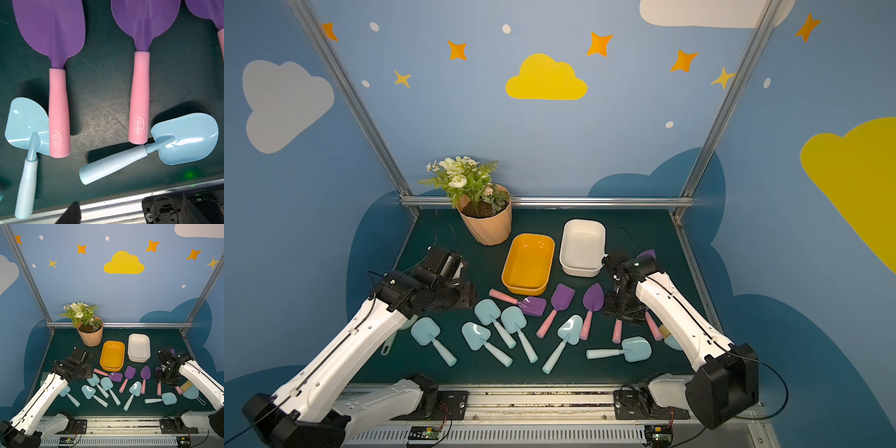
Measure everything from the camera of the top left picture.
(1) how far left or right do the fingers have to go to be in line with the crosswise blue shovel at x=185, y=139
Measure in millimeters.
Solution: right 80mm
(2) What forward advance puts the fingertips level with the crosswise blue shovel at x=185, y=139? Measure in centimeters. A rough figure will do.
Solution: 12cm
